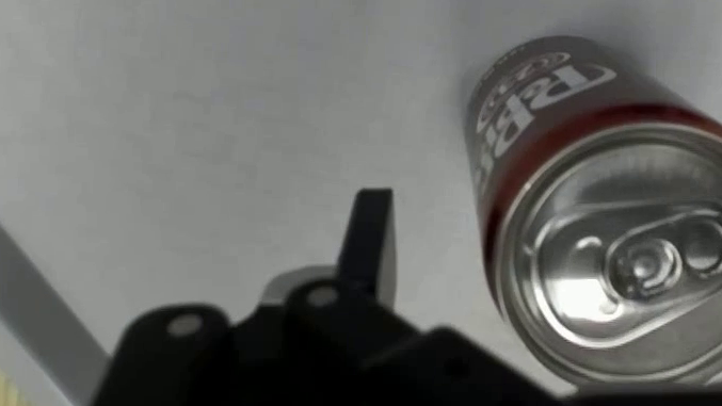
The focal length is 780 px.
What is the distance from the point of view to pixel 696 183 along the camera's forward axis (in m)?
0.140

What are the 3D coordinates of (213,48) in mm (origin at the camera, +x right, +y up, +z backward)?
(-43, 46, -237)

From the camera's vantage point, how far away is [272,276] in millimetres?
261

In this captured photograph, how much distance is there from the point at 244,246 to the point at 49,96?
7.3 cm

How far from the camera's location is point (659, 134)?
0.140 m

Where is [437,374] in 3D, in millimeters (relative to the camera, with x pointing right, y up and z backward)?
(9, -20, -93)

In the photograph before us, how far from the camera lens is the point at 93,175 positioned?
253mm

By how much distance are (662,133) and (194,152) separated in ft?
0.500

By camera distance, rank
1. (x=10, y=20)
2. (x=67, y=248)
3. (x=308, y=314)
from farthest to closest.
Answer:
(x=67, y=248), (x=10, y=20), (x=308, y=314)

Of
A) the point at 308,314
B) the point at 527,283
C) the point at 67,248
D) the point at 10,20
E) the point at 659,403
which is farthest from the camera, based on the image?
the point at 67,248

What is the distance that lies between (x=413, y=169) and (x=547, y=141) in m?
0.097

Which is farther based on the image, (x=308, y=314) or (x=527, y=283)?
(x=527, y=283)

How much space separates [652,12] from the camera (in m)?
0.222

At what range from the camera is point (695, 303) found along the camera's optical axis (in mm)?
145

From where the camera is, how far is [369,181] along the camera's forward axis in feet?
0.811

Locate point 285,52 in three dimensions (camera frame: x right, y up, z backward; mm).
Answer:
(-22, 45, -236)

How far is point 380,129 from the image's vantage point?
0.241 m

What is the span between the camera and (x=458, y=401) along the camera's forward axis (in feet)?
0.292

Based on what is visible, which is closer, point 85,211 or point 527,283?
point 527,283

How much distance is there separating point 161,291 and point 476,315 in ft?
0.335

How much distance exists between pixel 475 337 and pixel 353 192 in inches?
2.54

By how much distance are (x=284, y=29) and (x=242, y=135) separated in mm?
36
